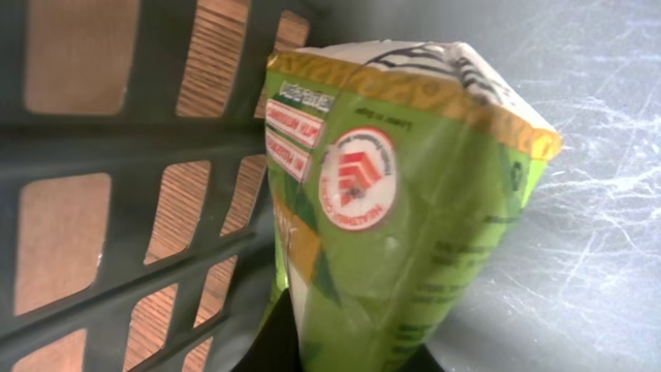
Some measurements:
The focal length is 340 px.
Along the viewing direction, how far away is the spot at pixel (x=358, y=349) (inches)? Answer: approx. 2.4 inches
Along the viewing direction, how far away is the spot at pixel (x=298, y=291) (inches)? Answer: approx. 2.7 inches
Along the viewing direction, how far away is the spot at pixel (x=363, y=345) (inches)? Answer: approx. 2.4 inches
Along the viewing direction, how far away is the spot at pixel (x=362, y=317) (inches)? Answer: approx. 2.3 inches
